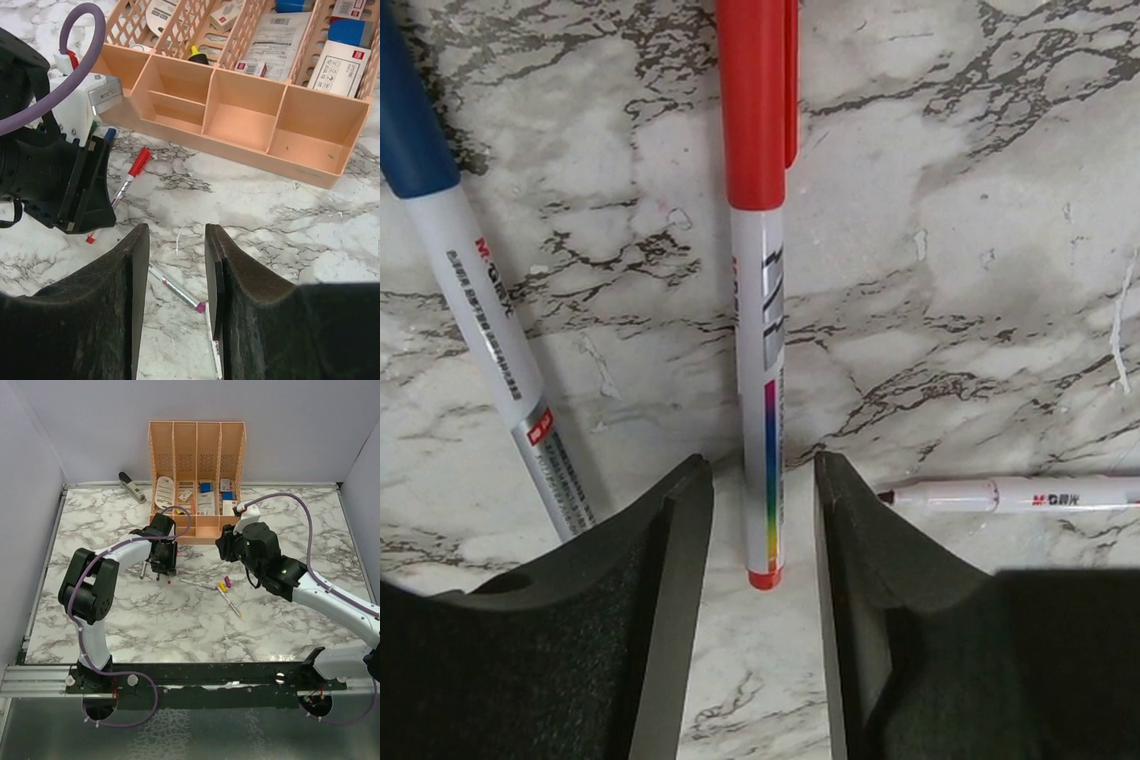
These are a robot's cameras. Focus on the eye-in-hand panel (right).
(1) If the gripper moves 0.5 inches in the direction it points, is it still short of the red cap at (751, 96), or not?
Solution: yes
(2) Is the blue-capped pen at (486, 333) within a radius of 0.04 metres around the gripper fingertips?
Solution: no
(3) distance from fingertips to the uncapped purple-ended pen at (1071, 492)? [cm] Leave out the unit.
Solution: 8.9
